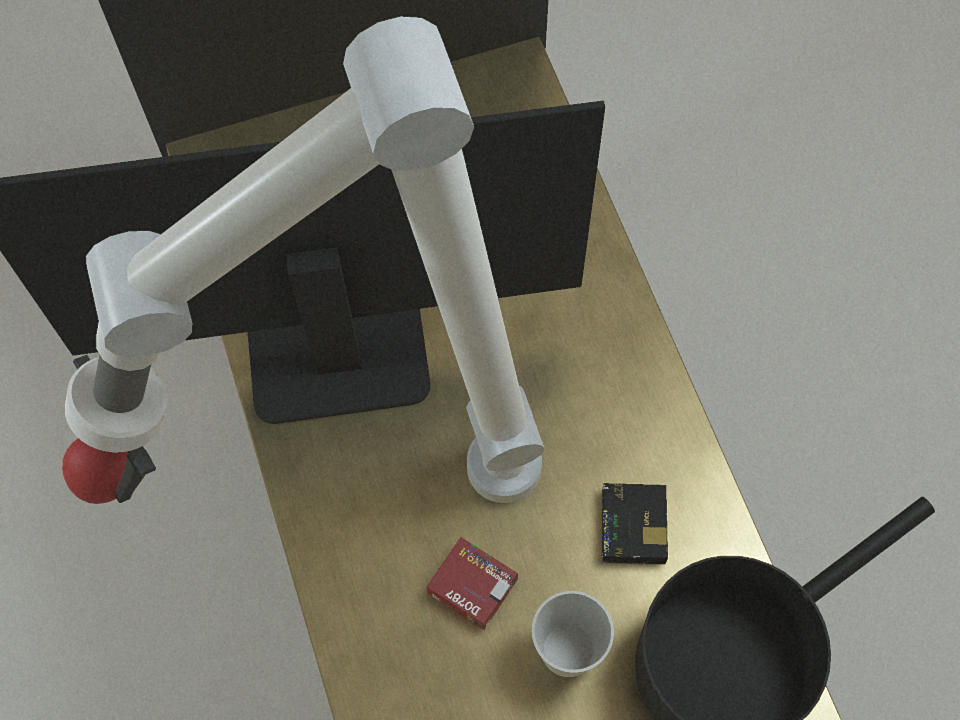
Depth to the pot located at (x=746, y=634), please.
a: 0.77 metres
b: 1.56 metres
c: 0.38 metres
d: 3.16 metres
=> b
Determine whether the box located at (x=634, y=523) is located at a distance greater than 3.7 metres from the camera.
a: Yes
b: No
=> b
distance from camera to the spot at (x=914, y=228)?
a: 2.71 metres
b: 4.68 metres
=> a
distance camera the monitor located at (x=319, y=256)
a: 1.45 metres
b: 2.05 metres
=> a
